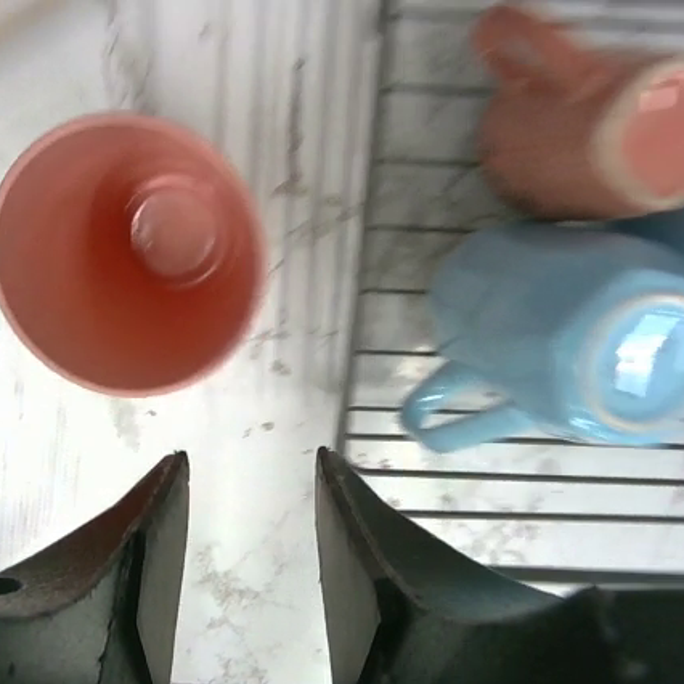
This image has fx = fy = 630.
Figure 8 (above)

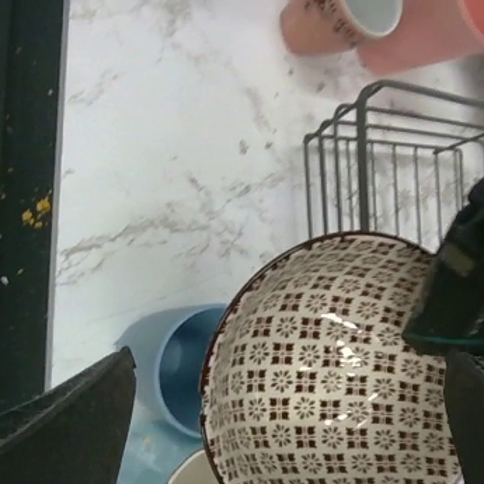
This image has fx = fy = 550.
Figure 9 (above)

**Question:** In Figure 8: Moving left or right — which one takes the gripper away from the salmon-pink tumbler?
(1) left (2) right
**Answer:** (2) right

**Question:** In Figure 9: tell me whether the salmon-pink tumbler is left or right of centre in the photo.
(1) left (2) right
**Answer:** (2) right

